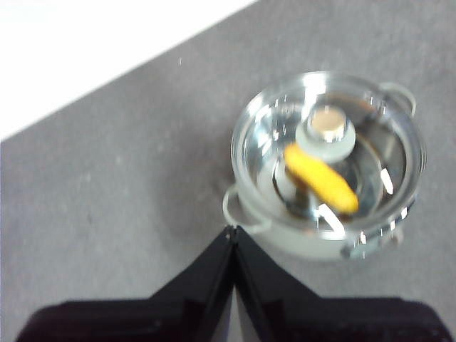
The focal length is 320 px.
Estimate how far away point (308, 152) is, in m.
0.38
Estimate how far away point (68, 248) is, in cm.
56.5
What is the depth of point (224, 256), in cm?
10.2
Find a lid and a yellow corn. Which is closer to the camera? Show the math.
Lid: pixel (375, 164), depth ≈ 49.4 cm
Yellow corn: pixel (326, 183), depth ≈ 43.8 cm
Compare the depths: 43.8 < 49.4
Closer: yellow corn
